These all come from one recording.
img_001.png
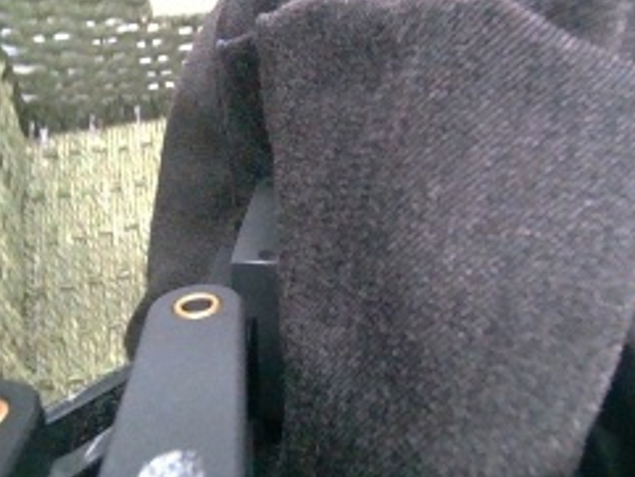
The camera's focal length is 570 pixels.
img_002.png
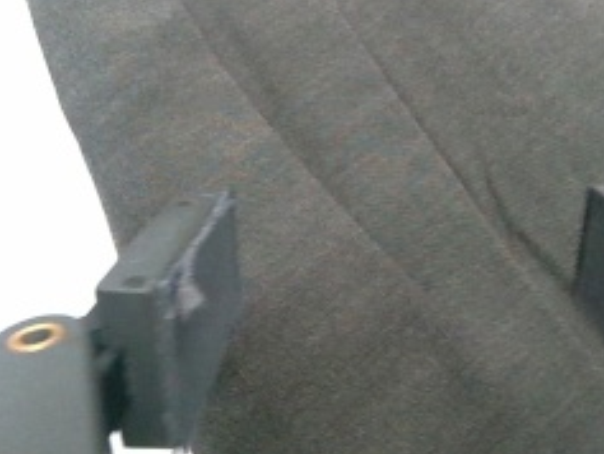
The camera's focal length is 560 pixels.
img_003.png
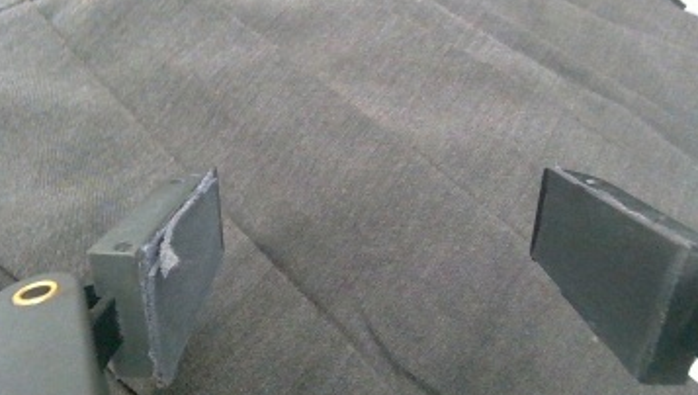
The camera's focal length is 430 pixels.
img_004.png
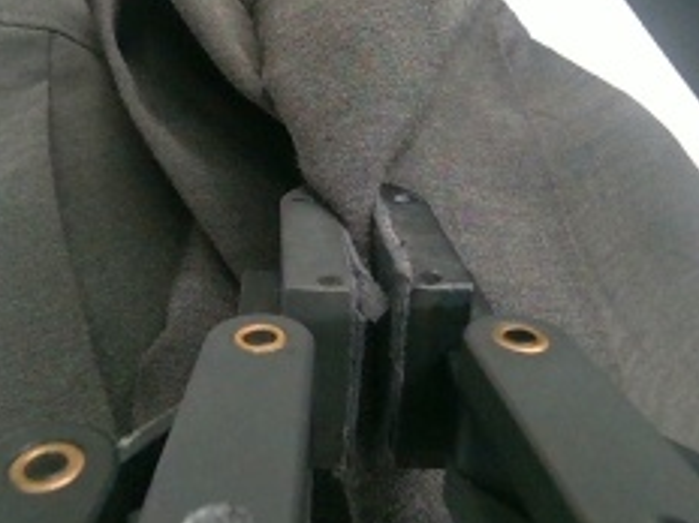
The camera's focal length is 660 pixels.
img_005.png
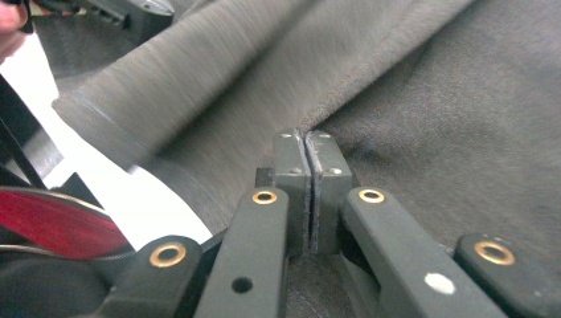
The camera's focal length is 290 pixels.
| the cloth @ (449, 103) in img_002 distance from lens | 16.0 cm. |
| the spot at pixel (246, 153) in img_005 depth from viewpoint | 16.3 cm. |
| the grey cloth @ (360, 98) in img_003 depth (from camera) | 16.9 cm. |
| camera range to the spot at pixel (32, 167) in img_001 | 32.3 cm. |
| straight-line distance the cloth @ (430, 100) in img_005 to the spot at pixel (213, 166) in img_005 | 12.9 cm. |
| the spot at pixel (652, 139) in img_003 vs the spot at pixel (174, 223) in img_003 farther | The spot at pixel (652, 139) in img_003. |
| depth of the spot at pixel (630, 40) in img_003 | 22.7 cm. |
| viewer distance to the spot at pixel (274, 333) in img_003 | 12.9 cm. |
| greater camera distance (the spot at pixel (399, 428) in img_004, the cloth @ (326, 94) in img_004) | The cloth @ (326, 94) in img_004. |
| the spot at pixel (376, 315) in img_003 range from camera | 13.8 cm. |
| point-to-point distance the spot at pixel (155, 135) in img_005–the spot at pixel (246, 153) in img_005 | 5.3 cm. |
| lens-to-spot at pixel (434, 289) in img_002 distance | 13.8 cm. |
